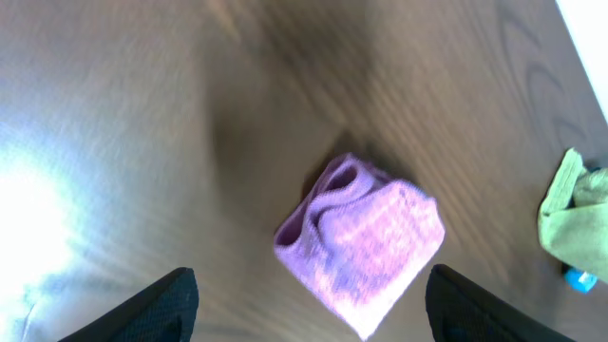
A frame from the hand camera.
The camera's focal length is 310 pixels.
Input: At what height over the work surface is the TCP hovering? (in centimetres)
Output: 15.4 centimetres.
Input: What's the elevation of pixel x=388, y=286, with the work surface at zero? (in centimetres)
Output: 4.0 centimetres.
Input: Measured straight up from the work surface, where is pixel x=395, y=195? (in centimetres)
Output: 5.7 centimetres.
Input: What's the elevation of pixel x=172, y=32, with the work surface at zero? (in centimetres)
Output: 0.0 centimetres.
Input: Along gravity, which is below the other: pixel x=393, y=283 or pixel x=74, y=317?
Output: Pixel x=74, y=317.
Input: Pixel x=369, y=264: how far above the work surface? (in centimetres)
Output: 3.5 centimetres.
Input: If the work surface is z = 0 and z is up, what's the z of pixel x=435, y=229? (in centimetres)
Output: 4.8 centimetres.
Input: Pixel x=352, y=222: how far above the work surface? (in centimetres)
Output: 4.4 centimetres.
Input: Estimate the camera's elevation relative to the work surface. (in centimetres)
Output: 23.4 centimetres.
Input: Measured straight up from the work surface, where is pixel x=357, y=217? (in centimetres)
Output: 4.5 centimetres.
